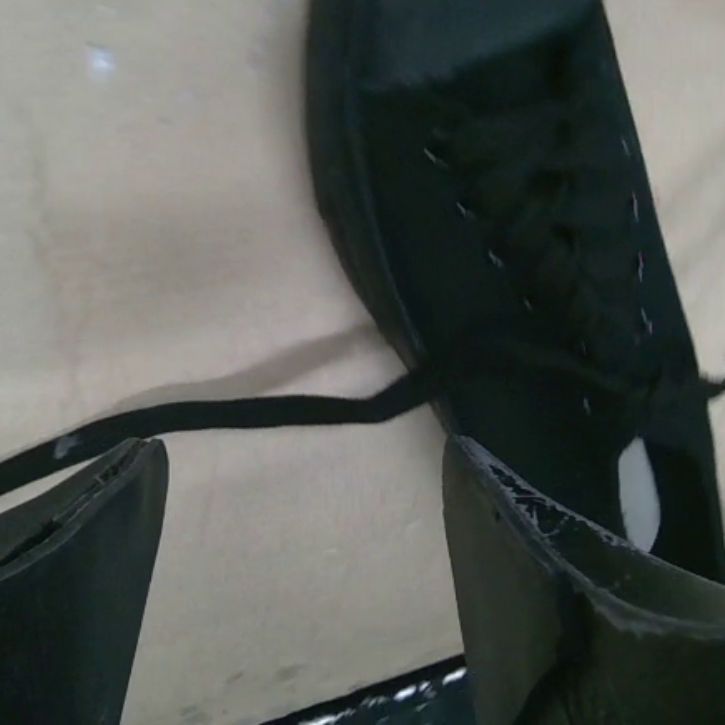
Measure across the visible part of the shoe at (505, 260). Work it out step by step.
Actual size ~ 8.4 cm
Endpoints: (362, 298), (656, 220)
Apparent size = sqrt((656 - 362)**2 + (298 - 220)**2) = 304 px
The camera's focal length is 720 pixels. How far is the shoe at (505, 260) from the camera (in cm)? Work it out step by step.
Distance from the camera = focal length * actual size / apparent size = 720 * 8.4 / 304 = 19.9 cm
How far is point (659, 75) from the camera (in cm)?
24.0
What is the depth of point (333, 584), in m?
0.25
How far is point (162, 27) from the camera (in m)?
0.19
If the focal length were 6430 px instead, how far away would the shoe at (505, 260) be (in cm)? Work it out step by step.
Distance from the camera = focal length * actual size / apparent size = 6430 * 8.4 / 304 = 177.7 cm
